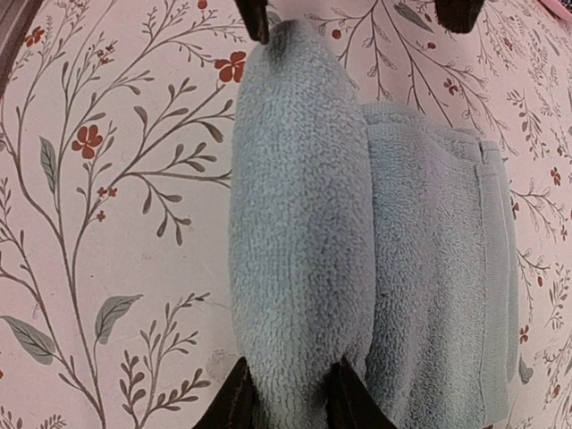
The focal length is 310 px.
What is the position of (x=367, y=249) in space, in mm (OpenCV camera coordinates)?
(25, 12, 92)

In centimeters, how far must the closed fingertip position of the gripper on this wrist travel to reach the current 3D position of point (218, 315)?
3.7

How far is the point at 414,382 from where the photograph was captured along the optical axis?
10.8cm

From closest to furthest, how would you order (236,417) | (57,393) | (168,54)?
(236,417)
(57,393)
(168,54)

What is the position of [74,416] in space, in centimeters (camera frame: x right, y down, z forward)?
(-9.4, 9.1, 9.1)

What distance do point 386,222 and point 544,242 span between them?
150mm

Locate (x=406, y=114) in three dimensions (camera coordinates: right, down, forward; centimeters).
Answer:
(6.2, -5.1, 14.5)

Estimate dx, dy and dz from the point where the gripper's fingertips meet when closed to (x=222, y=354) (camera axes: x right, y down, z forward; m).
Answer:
(-0.028, 0.004, 0.018)

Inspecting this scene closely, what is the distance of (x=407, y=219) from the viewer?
11.9 centimetres

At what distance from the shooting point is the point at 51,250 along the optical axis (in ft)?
0.338

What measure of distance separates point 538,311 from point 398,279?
0.139m

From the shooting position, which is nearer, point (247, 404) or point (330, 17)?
point (247, 404)

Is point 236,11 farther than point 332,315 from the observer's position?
Yes

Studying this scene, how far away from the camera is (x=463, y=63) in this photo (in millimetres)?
173

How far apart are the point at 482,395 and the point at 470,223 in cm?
8.9

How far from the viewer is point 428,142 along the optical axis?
140 mm

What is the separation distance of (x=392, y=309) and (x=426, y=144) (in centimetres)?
8.2

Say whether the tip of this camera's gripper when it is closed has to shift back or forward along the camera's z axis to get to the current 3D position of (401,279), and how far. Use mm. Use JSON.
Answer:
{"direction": "forward", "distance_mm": 19}

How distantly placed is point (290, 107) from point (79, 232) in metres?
0.099

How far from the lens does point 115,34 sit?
12.5cm

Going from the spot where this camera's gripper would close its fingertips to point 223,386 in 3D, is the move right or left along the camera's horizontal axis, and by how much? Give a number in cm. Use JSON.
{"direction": "left", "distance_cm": 1.9}

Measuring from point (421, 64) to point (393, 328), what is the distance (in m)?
0.153

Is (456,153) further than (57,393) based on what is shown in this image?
Yes

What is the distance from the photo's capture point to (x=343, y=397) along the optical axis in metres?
0.067

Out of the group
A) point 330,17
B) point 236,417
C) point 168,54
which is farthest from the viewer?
point 330,17

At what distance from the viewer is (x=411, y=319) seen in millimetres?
110

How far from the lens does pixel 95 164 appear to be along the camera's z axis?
0.114m
